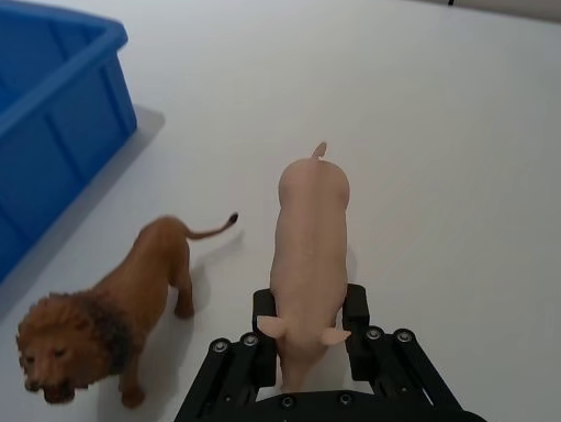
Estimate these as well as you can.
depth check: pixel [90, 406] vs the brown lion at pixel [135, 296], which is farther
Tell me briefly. The farther one is pixel [90, 406].
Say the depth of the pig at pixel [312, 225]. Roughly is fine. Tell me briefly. It's roughly 0.16 m from the lens.
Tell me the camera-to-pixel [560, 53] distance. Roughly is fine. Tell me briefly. I'd estimate 0.35 m.
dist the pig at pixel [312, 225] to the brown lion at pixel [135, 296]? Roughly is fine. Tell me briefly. That's roughly 0.07 m.
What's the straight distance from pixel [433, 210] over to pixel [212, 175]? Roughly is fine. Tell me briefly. It comes to 0.13 m.
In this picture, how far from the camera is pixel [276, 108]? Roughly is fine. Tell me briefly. 0.31 m.
